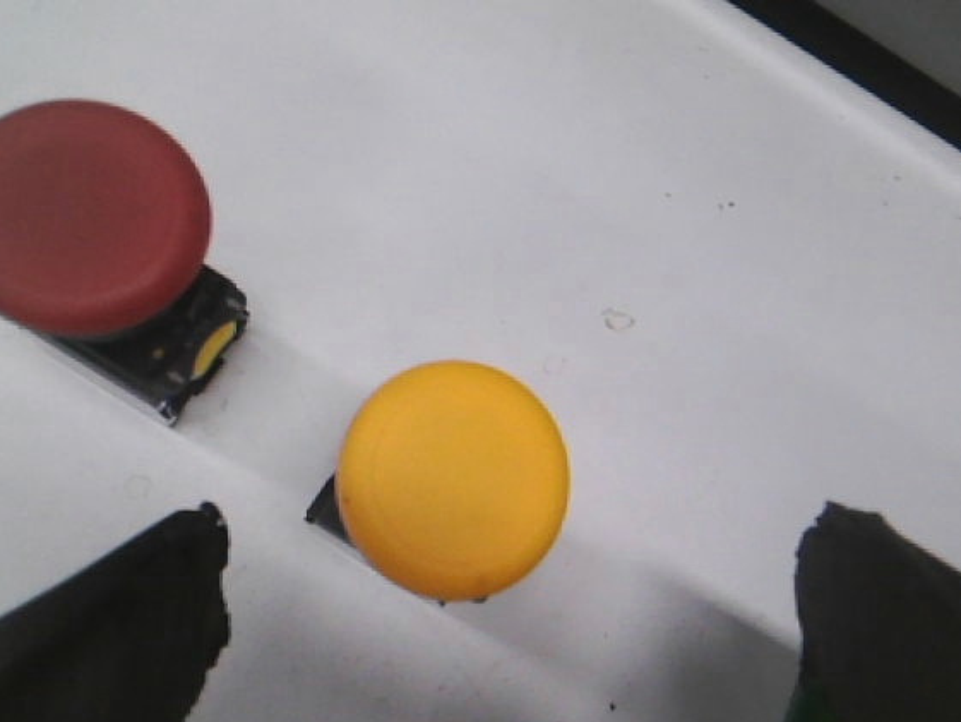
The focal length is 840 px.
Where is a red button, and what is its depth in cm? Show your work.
Position in the image: (93, 218)
Edge pixels: (91, 102), (91, 335)
Span in the image = 335 − 102 = 233 px
Actual span ≈ 3.8 cm
Distance = focal length × actual span / span in the image = 840 × 3.8 / 233 = 13.7 cm
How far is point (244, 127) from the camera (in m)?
0.220
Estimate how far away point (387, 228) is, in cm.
22.4
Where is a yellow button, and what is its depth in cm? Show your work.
Position in the image: (454, 472)
Edge pixels: (370, 397), (536, 563)
Span in the image = √((536 − 370)² + (563 − 397)²) = 235 px
Actual span ≈ 3.8 cm
Distance = focal length × actual span / span in the image = 840 × 3.8 / 235 = 13.6 cm
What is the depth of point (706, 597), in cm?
22.1
